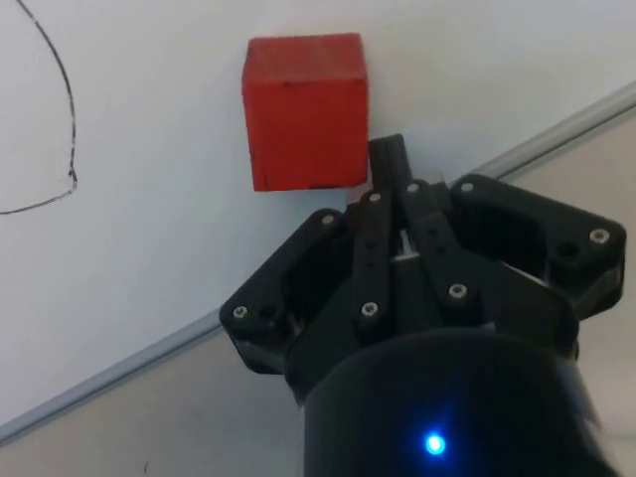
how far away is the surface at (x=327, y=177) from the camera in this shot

24.3 centimetres.

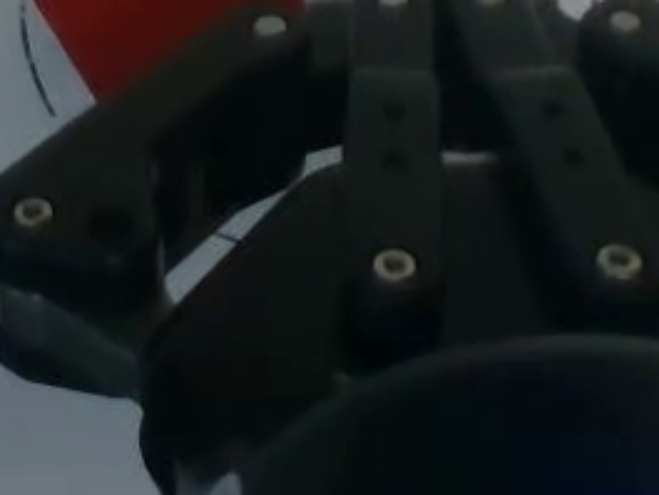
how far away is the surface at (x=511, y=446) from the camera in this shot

11.5 centimetres.

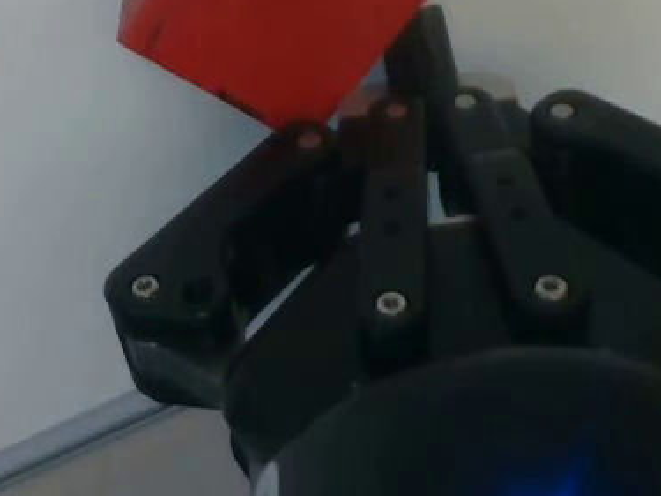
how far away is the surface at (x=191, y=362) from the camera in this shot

16.0 centimetres.

